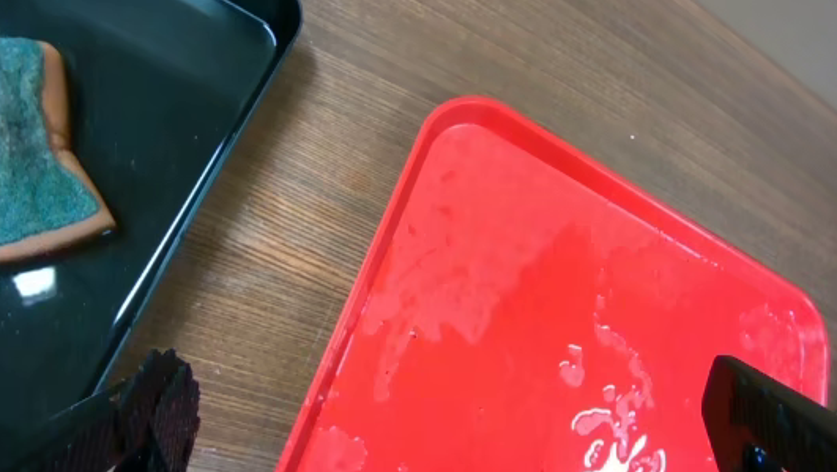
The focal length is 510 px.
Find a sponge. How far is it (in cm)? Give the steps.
Location: (30, 209)
Opposite edges: (10, 38), (36, 254)
Size in the image = √((36 − 10)² + (254 − 38)²) = 218 px
Actual size ≈ 9.4 cm
Depth = focal length × actual size ÷ size in the image = 510 × 9.4 ÷ 218 = 22.0 cm
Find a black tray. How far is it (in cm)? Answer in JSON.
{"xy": [167, 18], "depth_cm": 27.8}
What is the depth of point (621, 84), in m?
0.420
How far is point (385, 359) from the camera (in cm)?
29.0
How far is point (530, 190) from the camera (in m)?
0.356
